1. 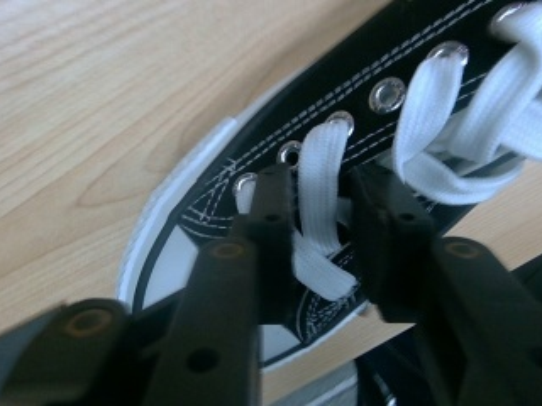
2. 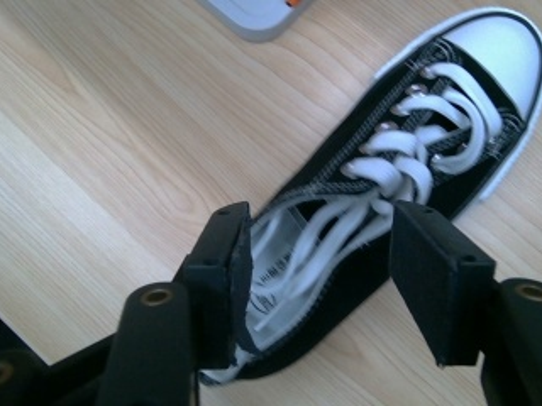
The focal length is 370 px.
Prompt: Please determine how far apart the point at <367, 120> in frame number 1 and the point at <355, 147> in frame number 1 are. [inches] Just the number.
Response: 0.4

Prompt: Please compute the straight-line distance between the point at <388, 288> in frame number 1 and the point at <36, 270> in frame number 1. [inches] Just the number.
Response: 5.6

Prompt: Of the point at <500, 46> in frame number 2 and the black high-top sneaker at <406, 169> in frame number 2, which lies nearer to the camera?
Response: black high-top sneaker at <406, 169> in frame number 2

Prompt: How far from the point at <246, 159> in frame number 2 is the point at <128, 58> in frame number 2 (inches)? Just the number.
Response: 3.9

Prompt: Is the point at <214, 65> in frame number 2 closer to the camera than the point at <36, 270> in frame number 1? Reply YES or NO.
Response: NO

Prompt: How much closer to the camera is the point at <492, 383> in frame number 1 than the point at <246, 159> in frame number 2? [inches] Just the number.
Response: 7.0

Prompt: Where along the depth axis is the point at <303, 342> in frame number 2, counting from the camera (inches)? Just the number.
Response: 7.9

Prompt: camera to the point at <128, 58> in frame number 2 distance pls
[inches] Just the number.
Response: 9.3

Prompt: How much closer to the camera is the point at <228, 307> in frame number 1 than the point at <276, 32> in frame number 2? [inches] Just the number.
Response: 6.7

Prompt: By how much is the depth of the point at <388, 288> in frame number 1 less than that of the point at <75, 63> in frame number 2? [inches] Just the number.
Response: 6.0

